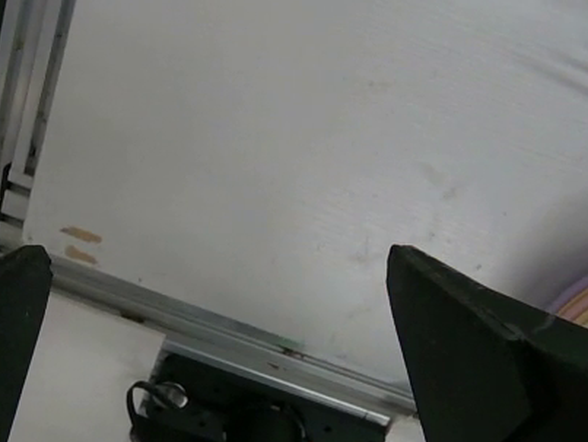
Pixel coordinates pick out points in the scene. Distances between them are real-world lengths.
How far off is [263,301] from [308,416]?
11.9 centimetres

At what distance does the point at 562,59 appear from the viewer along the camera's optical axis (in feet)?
1.225

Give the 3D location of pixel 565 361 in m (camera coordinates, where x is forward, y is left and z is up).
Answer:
(0.075, -0.034, -0.017)

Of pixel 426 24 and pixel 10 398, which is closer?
pixel 10 398

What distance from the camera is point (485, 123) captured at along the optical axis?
39.1 cm

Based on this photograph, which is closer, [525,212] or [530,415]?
[530,415]

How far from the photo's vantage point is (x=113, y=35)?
36.7 centimetres

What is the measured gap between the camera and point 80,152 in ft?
1.319

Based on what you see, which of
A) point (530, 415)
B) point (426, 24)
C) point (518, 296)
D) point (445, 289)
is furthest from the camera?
point (518, 296)

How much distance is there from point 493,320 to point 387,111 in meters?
0.308

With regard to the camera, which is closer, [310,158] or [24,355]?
[24,355]

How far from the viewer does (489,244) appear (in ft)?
1.407

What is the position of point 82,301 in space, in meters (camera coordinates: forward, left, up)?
(0.454, 0.173, -0.066)

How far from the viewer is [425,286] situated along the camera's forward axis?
0.120 meters

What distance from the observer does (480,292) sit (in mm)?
109

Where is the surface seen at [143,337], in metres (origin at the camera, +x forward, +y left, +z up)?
(0.464, 0.124, -0.096)

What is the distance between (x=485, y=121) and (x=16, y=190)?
34.9cm

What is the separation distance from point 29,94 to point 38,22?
0.052m

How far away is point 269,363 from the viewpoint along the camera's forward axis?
0.474 metres

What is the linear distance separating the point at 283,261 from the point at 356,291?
0.061 meters

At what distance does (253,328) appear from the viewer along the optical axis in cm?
46.2

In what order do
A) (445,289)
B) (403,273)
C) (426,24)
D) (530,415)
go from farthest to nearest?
(426,24) → (403,273) → (445,289) → (530,415)

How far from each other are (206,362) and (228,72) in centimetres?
23.8
